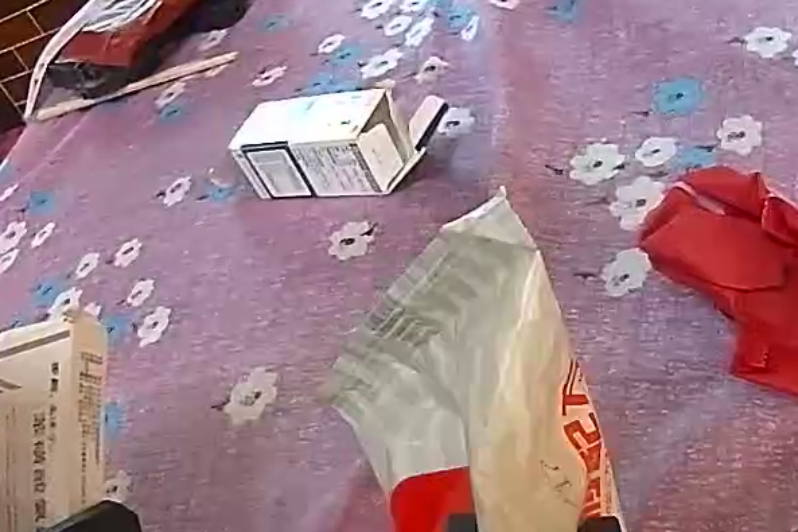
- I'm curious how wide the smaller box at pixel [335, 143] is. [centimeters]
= 4.6
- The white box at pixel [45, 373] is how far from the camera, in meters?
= 0.192
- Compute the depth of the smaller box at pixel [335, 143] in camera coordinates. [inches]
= 13.6
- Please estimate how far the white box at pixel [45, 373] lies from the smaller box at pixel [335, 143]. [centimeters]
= 18.5
